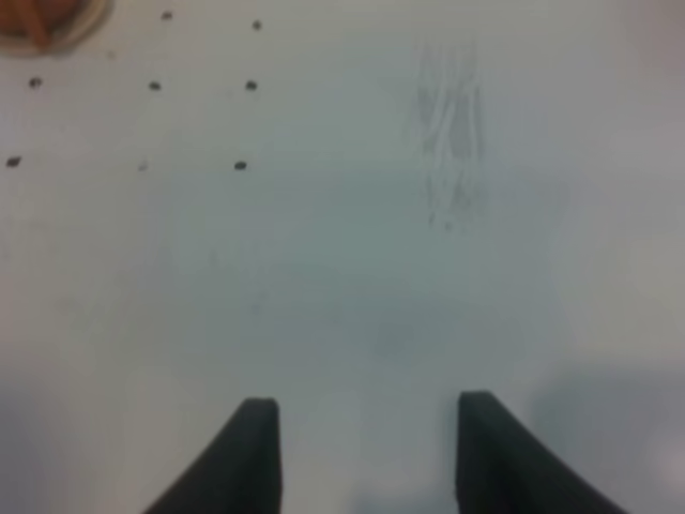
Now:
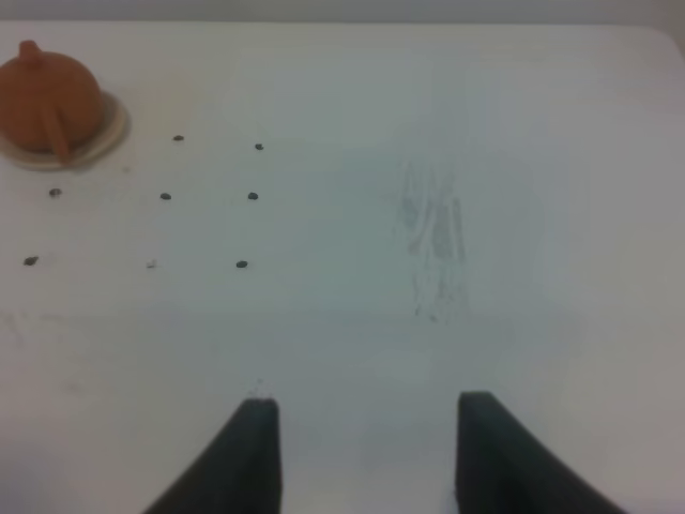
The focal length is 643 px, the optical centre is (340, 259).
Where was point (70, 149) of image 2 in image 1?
[47, 31]
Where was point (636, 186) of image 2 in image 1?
[681, 71]
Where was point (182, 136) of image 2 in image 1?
[171, 12]
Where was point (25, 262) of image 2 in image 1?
[7, 163]
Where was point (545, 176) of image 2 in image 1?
[580, 58]
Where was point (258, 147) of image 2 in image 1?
[256, 25]
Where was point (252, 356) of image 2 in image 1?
[252, 268]
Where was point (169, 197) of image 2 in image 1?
[159, 86]
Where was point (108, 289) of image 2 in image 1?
[97, 194]
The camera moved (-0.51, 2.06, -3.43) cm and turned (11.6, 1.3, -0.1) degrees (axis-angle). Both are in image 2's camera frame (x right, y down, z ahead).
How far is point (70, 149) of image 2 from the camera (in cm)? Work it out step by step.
In image 1: (47, 31)
Lens distortion: small
With the camera's turn undone = (47, 31) rotated by (-11.6, -1.3, 0.1) degrees = (44, 167)
Shift in x = 44 - 70 = -26 px
Pixels from centre = 44 - 340 = -296 px
Depth = (focal length * move right - pixels from centre * move ahead) / shift = (643 * (-0.51) - (-296) * (-3.43)) / (-26) = (-327.93 - 1015.28) / (-26) = -1343.21 / (-26) = 51.7 cm
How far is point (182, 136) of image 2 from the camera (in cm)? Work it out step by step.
In image 1: (171, 12)
Lens distortion: small
With the camera's turn undone = (171, 12) rotated by (-11.6, -1.3, 0.1) degrees = (165, 151)
Shift in x = 165 - 182 = -17 px
Pixels from centre = 165 - 340 = -175 px
Depth = (focal length * move right - pixels from centre * move ahead) / shift = (643 * (-0.51) - (-175) * (-3.43)) / (-17) = (-327.93 - 600.25) / (-17) = -928.18 / (-17) = 54.6 cm
